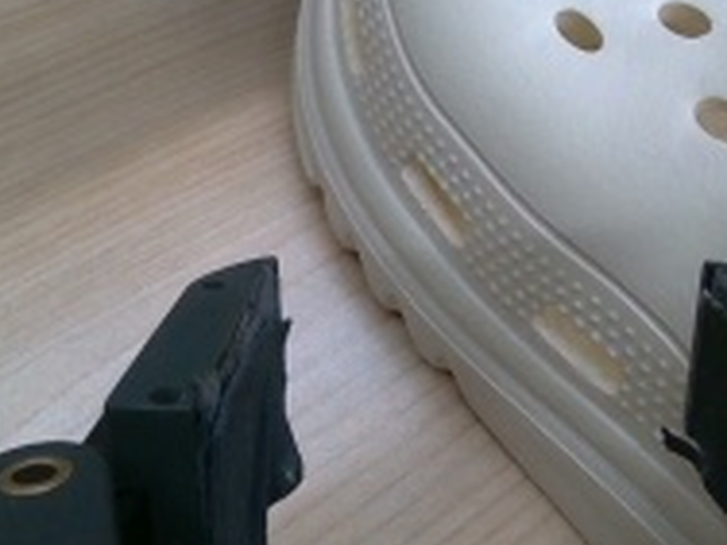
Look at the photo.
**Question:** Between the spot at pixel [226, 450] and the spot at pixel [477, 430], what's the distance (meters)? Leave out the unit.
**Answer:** 0.100

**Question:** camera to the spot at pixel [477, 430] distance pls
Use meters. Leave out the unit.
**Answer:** 0.169

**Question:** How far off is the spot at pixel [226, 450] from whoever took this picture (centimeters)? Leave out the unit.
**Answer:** 7.6

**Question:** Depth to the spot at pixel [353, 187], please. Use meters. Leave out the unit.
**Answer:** 0.166

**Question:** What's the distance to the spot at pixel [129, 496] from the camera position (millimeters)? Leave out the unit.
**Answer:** 72

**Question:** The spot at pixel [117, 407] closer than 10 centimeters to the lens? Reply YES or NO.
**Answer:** YES

